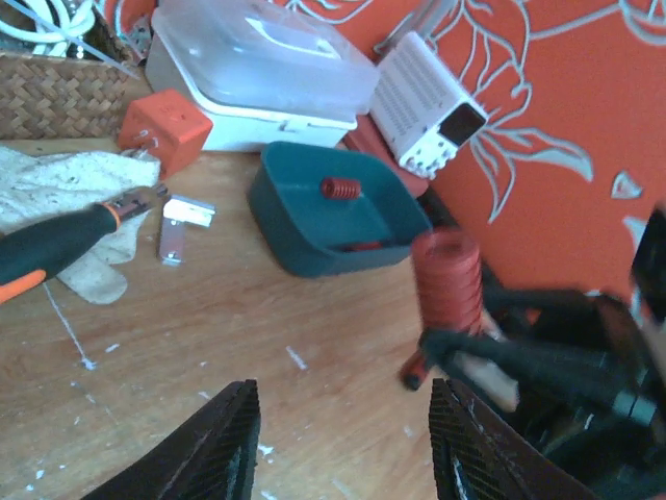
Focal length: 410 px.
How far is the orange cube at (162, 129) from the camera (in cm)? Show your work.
True span ≈ 8.3 cm
Edges: (130, 105), (197, 156)
Span in pixels = √((197 - 130)² + (156 - 105)²) = 84 px
Depth = focal length · true span / span in pixels = 410 · 8.3 / 84 = 40.5 cm
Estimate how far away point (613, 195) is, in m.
0.594
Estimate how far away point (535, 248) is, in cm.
67.7
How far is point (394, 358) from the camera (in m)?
0.466
